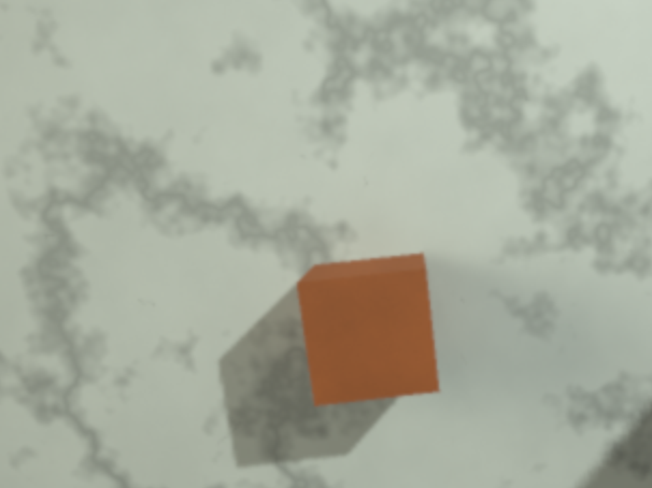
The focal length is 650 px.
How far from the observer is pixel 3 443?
0.290 meters

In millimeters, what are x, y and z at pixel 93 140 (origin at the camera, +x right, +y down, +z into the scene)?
(-85, -37, 271)

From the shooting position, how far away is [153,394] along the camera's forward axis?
279 millimetres

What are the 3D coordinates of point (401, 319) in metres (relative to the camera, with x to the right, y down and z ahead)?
(0.027, 0.026, 0.218)

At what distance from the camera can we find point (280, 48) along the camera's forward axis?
0.258 meters

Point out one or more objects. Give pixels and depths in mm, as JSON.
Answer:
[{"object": "cube", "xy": [369, 329], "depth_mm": 220}]

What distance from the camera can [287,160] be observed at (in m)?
0.262

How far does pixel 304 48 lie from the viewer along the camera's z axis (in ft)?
0.842

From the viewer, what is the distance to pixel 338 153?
0.849 ft

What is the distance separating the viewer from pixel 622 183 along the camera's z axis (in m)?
0.245

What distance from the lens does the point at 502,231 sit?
25.3cm
